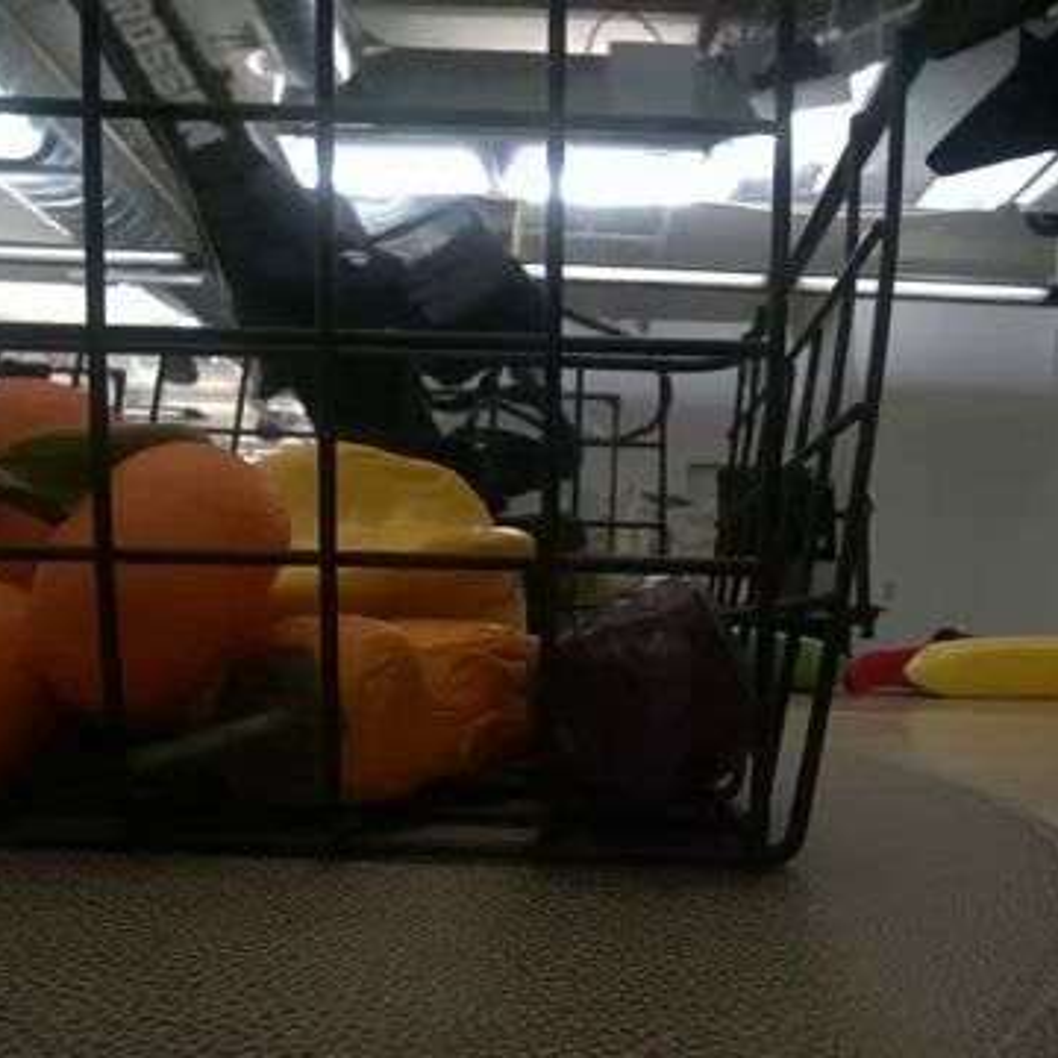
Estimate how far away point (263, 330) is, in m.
0.486
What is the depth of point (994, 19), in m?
0.307
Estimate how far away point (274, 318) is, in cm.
46.3
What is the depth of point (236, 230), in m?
0.445
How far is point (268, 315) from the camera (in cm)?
46.0
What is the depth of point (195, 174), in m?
0.451
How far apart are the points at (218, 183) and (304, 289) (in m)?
0.061
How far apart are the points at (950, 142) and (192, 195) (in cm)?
33.4
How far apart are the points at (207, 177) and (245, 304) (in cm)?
6.1
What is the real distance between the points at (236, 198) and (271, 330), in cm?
6.5
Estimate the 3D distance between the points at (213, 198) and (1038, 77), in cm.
35.9
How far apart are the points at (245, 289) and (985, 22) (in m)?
0.323
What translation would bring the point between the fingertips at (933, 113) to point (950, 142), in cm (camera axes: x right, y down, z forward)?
1.7, 0.0, 2.8
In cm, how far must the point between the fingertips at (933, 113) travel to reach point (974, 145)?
3.5
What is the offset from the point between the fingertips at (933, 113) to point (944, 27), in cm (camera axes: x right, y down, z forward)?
-0.8, -1.4, -3.3
